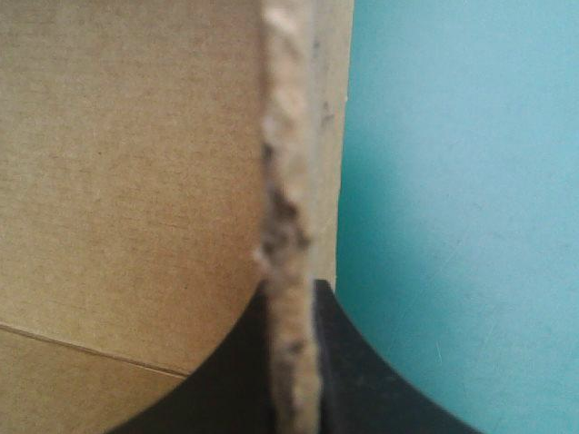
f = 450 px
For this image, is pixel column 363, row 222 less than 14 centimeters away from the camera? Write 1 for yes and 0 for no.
0
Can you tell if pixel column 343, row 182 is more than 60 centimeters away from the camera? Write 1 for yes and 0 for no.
0
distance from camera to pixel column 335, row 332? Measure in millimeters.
I'd estimate 92 millimeters.
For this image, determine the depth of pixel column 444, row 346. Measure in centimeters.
Close to 27.0 centimeters.
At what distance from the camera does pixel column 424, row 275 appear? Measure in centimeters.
It's 27.6 centimeters away.
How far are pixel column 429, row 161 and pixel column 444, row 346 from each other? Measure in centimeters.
About 11.2 centimeters, straight-line.
